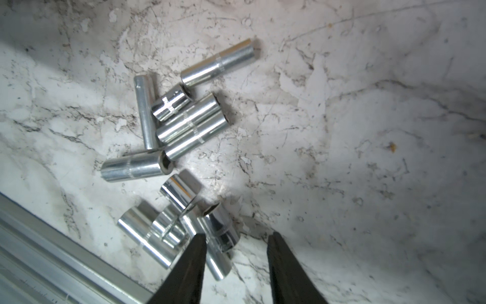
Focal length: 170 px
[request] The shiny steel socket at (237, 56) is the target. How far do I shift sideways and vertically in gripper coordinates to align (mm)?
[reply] Shift 1 millimeter left and 88 millimeters up.
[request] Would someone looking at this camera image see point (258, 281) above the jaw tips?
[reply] No.
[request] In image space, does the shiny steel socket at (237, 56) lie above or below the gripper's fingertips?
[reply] The shiny steel socket at (237, 56) appears above the gripper's fingertips in the photo.
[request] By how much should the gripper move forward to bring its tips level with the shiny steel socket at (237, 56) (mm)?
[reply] About 54 millimeters along the axis.
